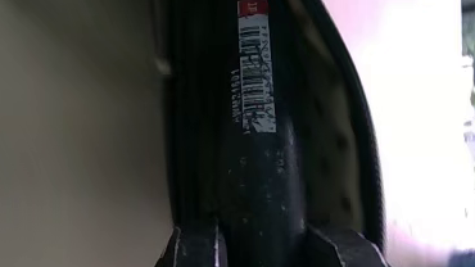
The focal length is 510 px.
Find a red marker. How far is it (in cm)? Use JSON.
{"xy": [253, 126], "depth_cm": 10.4}
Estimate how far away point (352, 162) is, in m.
0.111
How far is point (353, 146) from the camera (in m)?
0.112
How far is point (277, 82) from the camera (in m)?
0.108
